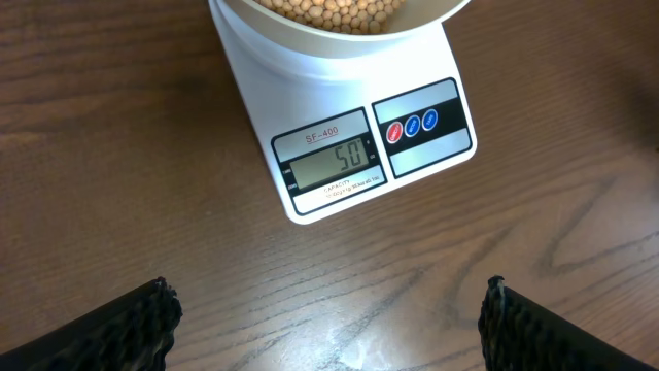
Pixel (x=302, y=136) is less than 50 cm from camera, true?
yes

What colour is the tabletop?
Brown

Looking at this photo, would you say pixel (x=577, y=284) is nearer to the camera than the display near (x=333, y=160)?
no

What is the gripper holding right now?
Nothing; it's empty.

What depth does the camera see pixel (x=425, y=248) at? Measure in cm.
25 cm

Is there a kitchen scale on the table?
Yes, there is a digital scale on the table.

